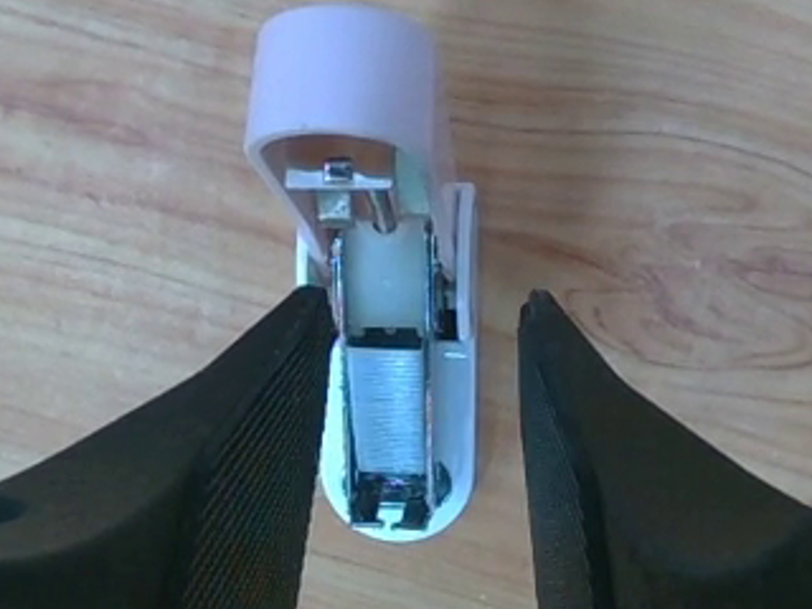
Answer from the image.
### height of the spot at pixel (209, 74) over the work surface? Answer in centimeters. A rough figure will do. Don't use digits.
zero centimetres

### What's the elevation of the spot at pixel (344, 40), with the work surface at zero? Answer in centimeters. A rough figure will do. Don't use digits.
six centimetres

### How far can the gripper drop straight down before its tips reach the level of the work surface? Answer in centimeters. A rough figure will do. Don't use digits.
five centimetres

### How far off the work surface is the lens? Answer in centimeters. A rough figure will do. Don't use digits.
nineteen centimetres

